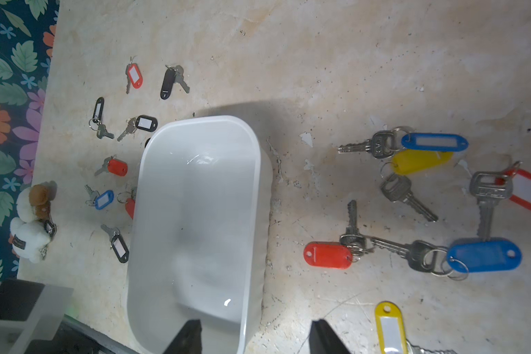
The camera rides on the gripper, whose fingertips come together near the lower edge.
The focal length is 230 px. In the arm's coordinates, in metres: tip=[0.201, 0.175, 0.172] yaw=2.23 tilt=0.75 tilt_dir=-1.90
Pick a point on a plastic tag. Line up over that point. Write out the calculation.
Plastic tag: at (493, 255)
Where the gripper would land: (318, 276)
Offset right in the image: about 0.136 m
Offset up in the image: about 0.025 m
Image right, in the arm's axes = (cos(yaw), sin(yaw)) = (cos(2.23), sin(2.23)) = (-0.612, 0.790)
Image up, in the arm's axes = (-sin(yaw), cos(yaw)) = (-0.790, -0.612)
Move = offset right * image right + offset up * image up = 0.136 * (-0.612, 0.790) + 0.025 * (-0.790, -0.612) = (-0.103, 0.092) m
Target = tip + move = (0.201, 0.175) + (-0.103, 0.092) = (0.098, 0.267) m
Distance to move = sqrt((-0.103)^2 + 0.092^2) = 0.138 m
Lined up to begin with (within 0.02 m)? 0.138 >= 0.02, so no
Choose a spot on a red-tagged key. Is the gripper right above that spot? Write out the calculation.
Red-tagged key: at (324, 254)
Where the gripper would land: (318, 276)
Offset right in the image: about 0.007 m
Offset up in the image: about 0.022 m
Image right, in the arm's axes = (cos(yaw), sin(yaw)) = (cos(2.23), sin(2.23)) = (-0.612, 0.790)
Image up, in the arm's axes = (-sin(yaw), cos(yaw)) = (-0.790, -0.612)
Move = offset right * image right + offset up * image up = 0.007 * (-0.612, 0.790) + 0.022 * (-0.790, -0.612) = (-0.022, -0.008) m
Target = tip + move = (0.201, 0.175) + (-0.022, -0.008) = (0.179, 0.167) m
Distance to move = sqrt((-0.022)^2 + (-0.008)^2) = 0.023 m
Lined up (within 0.02 m)? 0.023 >= 0.02, so no
